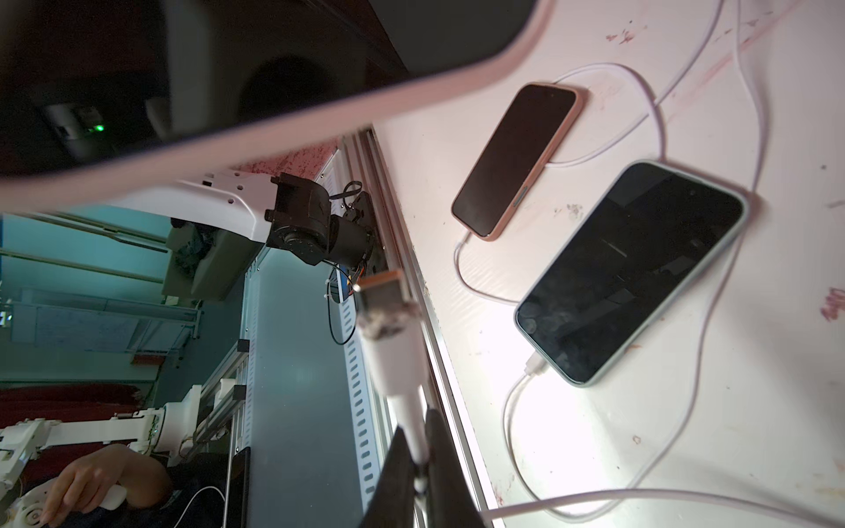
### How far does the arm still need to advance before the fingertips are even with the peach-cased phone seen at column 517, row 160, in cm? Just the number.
24.2

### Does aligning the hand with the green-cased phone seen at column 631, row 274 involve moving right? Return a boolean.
True

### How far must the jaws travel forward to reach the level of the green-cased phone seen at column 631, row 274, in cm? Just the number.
11.6

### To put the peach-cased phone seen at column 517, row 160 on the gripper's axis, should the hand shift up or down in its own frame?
up

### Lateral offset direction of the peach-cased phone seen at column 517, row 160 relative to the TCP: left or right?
right

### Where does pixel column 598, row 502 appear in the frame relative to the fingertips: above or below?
Below

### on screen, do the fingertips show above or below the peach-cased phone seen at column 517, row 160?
Below

